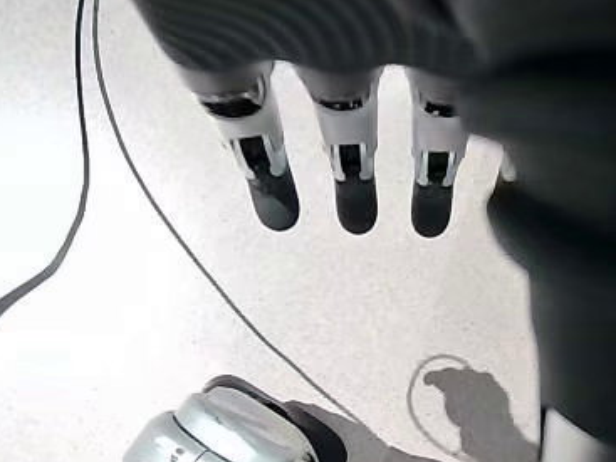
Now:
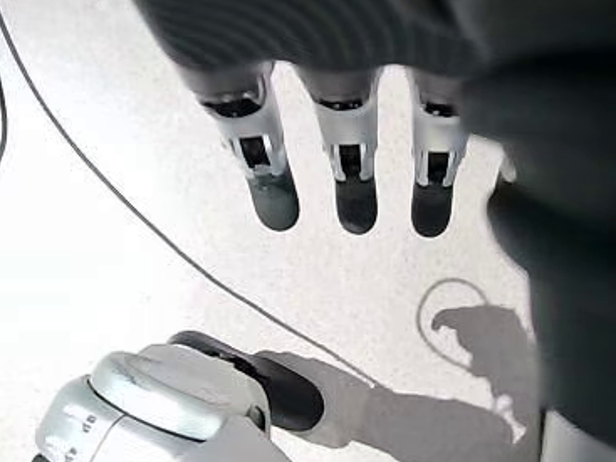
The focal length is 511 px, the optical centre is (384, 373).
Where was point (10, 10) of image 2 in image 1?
[108, 81]
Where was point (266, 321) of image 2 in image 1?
[294, 373]
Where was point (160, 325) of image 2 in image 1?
[205, 368]
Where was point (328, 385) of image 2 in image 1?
[351, 438]
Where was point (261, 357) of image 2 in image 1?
[292, 405]
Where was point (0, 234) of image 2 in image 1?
[69, 272]
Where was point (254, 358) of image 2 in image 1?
[286, 406]
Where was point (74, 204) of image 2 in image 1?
[140, 251]
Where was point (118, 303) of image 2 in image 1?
[166, 344]
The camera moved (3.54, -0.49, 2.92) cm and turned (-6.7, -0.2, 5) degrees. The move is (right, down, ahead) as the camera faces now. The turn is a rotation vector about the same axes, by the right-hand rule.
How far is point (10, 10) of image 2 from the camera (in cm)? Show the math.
In image 1: (108, 81)
Lens distortion: too large to triangulate
Depth ≈ 53.9 cm
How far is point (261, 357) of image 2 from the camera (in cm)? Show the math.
In image 1: (292, 405)
Lens distortion: small
Corrected for the turn = (292, 405) rotated by (6.7, 0.2, -5) degrees = (294, 353)
Parallax in x = 294 - 261 = 33 px
Pixels from centre = 294 - 384 = -90 px
Depth = (focal length * move right - pixels from centre * move ahead) / parallax = (511 * 3.54 - (-90) * 2.92) / 33 = (1808.94 - (-262.8)) / 33 = 2071.74 / 33 = 62.8 cm
